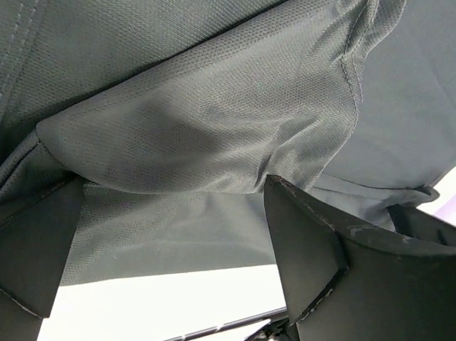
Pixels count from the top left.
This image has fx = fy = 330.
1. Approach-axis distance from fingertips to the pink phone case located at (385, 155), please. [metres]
Not found
2. Find the shirt. Give the pixel, then the depth in metres.
(205, 125), 0.157 m
